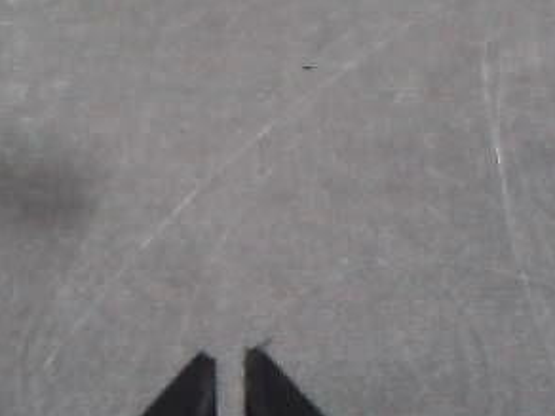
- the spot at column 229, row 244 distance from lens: 33 cm
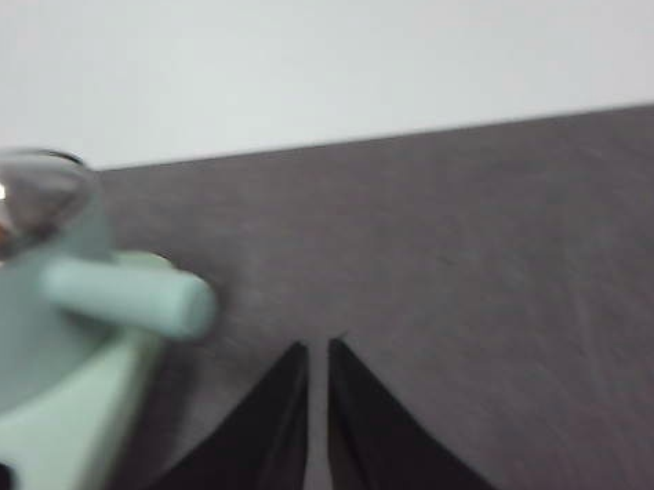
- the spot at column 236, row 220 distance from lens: 60 cm
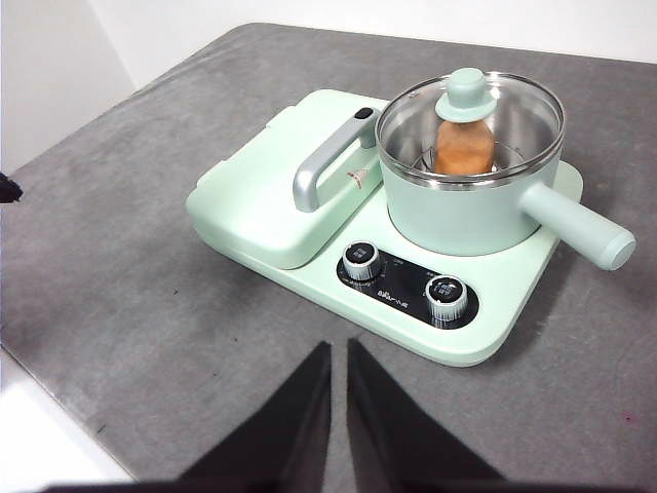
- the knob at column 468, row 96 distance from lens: 37 cm
